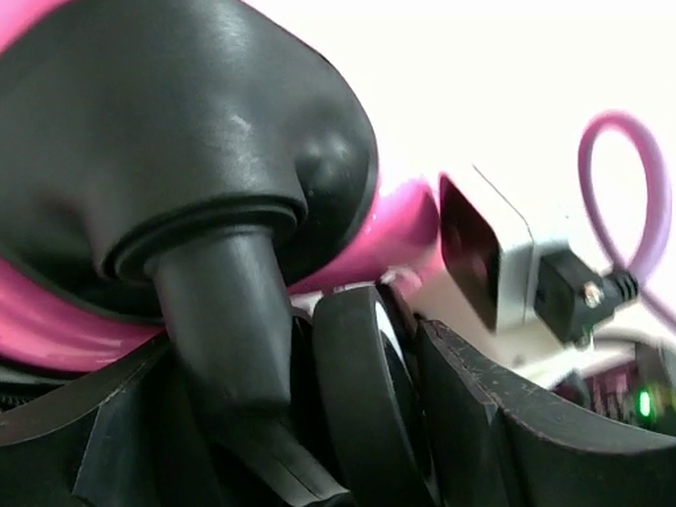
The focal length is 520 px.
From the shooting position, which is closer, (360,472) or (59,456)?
(59,456)

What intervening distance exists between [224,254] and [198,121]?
2.7cm

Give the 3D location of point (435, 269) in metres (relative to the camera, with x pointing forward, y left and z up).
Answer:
(0.188, -0.035, -0.006)

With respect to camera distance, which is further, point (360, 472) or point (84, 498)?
point (360, 472)

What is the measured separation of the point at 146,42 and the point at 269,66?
0.027m

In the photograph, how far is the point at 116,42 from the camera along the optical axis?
0.104m

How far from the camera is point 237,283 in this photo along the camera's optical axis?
10.4 cm

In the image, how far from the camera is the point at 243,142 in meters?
0.106

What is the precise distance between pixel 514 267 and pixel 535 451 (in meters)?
0.085

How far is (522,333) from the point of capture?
156 mm

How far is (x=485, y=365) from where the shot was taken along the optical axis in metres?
0.104

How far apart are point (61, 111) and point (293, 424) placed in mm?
80

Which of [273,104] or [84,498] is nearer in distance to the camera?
[84,498]

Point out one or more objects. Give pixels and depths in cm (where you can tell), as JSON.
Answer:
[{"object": "purple cable", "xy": [646, 213]}, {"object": "rounded black wheel housing", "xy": [160, 134], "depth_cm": 10.2}]

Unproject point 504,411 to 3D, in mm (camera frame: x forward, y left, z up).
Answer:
(79, -26, -25)

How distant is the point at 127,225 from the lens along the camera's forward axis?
0.326 feet

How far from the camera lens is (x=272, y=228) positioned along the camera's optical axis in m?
0.114

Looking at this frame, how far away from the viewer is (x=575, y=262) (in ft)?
0.465
